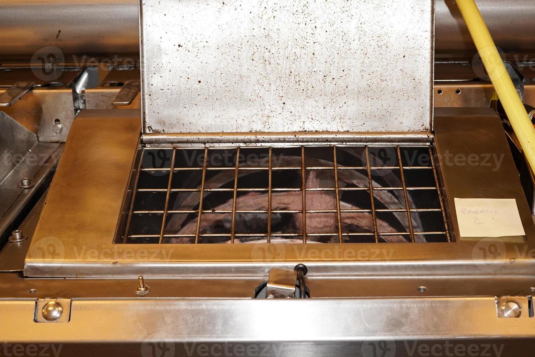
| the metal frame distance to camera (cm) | 103.2 |
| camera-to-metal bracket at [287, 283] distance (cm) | 93.5 |
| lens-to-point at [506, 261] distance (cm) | 96.9 |
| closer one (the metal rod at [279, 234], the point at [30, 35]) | metal rod at [279, 234] |
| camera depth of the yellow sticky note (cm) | 100.9 |
